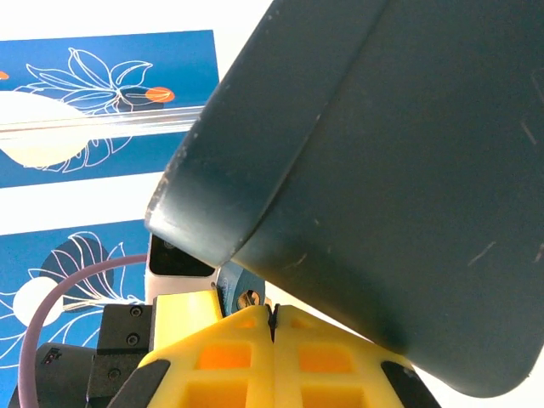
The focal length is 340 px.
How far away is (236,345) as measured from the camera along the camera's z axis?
7.2 centimetres

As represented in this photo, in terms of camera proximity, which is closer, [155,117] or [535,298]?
[535,298]

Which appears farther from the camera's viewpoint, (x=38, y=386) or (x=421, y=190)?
(x=38, y=386)

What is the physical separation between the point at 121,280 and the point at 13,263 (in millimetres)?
236

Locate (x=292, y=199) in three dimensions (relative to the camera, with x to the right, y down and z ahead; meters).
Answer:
(0.004, -0.001, 0.062)

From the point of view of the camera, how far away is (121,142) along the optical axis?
2.590 feet

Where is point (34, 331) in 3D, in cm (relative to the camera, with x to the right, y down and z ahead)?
(-13.8, 7.4, 19.3)

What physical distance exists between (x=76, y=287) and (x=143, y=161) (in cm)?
31.1

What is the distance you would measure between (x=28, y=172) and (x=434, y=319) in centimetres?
91.4

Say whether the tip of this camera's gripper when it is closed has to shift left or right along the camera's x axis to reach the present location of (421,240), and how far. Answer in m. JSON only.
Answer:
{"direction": "right", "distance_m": 0.028}

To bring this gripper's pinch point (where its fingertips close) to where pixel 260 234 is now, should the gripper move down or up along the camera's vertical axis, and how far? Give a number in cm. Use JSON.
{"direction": "up", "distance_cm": 2.8}

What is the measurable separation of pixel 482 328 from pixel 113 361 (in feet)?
0.544

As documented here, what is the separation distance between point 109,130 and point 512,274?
2.821ft

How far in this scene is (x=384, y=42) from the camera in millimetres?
63

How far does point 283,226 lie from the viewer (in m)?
0.064

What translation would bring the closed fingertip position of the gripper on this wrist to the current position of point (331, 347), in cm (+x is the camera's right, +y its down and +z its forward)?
(1.2, -0.3, -2.3)

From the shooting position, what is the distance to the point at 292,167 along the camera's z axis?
0.061 meters

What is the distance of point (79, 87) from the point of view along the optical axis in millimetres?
655

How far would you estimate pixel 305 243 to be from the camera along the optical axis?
2.54 inches

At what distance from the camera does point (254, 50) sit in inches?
2.40

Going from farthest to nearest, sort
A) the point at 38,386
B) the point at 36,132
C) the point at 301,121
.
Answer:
1. the point at 36,132
2. the point at 38,386
3. the point at 301,121

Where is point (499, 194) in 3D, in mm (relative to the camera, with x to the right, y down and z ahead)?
(44, -2, 64)

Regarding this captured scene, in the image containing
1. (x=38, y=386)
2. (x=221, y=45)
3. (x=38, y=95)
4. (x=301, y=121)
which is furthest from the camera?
(x=38, y=95)

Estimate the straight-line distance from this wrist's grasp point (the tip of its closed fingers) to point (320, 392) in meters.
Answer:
0.036

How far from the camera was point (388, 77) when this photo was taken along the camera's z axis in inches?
2.44

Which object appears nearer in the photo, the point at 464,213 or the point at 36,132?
the point at 464,213

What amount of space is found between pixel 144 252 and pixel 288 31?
0.744 metres
